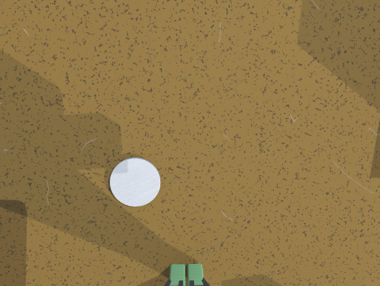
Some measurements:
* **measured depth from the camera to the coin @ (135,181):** 0.141 metres
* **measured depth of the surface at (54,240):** 0.146 metres
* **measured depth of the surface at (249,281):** 0.155 metres
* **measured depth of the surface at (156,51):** 0.134 metres
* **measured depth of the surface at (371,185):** 0.150 metres
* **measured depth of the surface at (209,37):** 0.134 metres
